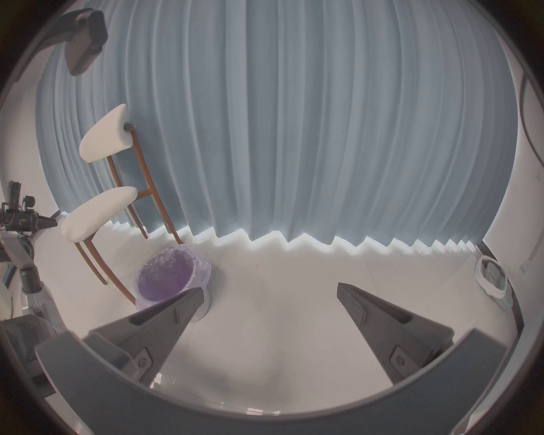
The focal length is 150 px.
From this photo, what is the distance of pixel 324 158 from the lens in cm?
58.9

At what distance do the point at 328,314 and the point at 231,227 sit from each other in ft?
2.225

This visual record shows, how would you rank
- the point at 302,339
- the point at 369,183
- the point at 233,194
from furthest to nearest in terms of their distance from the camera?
the point at 233,194, the point at 369,183, the point at 302,339

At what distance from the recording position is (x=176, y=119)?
1.686 ft

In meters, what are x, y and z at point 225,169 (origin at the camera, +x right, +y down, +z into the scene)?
(-0.219, -0.233, 0.662)

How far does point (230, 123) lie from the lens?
55.1 centimetres

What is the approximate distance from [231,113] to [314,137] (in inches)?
14.08

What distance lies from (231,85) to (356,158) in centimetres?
57.7

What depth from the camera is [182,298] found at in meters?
0.071

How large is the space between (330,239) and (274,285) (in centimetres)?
40.0

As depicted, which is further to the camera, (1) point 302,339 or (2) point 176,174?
(2) point 176,174

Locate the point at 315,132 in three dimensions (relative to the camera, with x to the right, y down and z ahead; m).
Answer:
(0.174, -0.338, 0.520)

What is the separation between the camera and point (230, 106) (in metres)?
0.502

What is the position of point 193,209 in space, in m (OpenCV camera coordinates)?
(-0.457, -0.053, 0.793)

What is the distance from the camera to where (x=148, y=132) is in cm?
54.7

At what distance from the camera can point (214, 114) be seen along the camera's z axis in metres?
0.500

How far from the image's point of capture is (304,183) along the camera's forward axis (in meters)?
0.633

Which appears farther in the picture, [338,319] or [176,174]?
[176,174]

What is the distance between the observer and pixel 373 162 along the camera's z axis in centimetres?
54.3

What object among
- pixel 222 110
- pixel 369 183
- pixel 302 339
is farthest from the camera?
pixel 369 183

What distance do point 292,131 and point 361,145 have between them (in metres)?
0.285

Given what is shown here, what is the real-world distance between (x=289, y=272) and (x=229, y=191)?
19.89 inches
